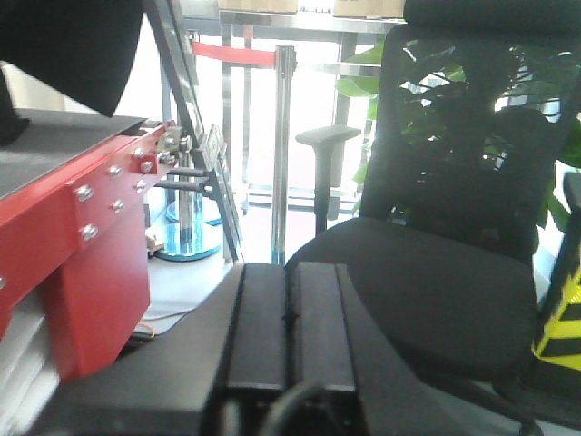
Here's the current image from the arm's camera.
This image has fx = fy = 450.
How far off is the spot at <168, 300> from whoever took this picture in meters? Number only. 1.602
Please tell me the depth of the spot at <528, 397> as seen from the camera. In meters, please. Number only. 1.192
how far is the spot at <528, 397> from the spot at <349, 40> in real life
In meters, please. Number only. 1.284
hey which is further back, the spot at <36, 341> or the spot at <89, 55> spot at <89, 55>
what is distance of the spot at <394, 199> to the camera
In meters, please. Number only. 1.249
